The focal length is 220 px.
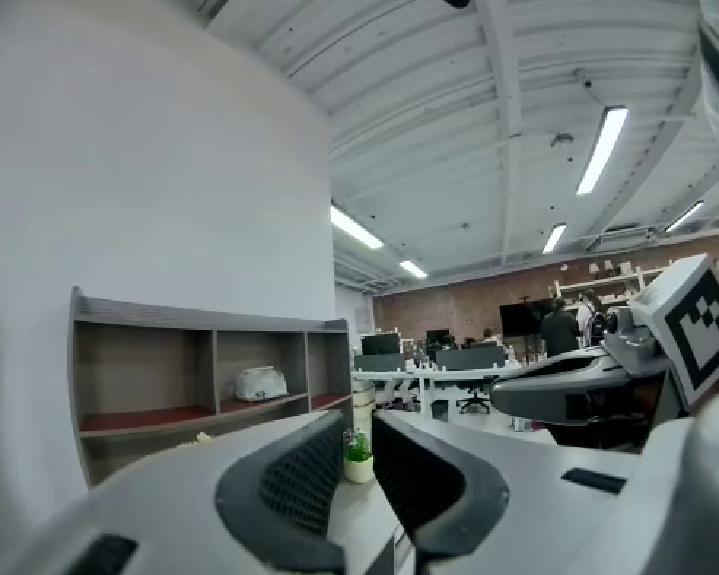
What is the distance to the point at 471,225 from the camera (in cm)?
328.0

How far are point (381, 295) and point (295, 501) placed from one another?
5030 mm

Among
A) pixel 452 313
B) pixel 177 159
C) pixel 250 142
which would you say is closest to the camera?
pixel 177 159

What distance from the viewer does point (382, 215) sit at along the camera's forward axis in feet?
9.834

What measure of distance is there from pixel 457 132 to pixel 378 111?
0.730 meters

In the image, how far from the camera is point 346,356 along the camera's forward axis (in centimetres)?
90.9

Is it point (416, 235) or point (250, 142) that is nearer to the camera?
point (250, 142)

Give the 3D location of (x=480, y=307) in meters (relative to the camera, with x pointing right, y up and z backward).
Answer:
(2.675, -0.411, -4.526)

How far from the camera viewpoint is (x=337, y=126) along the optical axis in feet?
5.457

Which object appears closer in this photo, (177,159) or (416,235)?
(177,159)

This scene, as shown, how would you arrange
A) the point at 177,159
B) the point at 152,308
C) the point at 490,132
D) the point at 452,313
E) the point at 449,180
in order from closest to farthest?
the point at 152,308 → the point at 177,159 → the point at 490,132 → the point at 449,180 → the point at 452,313

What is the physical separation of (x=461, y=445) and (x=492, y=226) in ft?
13.216

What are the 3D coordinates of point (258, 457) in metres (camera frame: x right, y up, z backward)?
(-0.034, -0.056, -0.058)

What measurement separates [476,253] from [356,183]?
3.112 metres

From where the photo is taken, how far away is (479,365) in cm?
230.3

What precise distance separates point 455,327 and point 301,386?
4589 mm

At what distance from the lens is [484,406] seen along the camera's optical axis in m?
2.816

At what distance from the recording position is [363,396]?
3.297m

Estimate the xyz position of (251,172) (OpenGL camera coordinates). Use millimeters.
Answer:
(-433, 470, -797)

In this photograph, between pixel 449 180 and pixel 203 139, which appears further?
pixel 449 180

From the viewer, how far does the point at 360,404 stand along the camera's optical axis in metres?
3.239

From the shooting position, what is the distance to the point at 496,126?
1552mm

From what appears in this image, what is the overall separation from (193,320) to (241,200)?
467 mm
